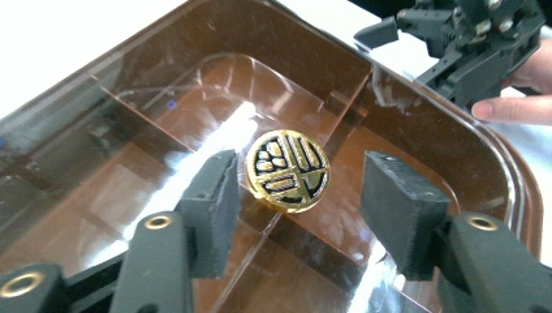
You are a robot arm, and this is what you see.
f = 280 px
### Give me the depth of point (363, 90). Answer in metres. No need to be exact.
Around 0.22m.

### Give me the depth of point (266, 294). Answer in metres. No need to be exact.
Around 0.17m.

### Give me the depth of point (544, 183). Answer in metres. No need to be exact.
Around 0.26m.

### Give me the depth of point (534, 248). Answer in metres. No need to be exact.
Around 0.15m.

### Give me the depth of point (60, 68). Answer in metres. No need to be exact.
Around 0.22m.

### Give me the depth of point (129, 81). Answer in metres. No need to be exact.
Around 0.18m.

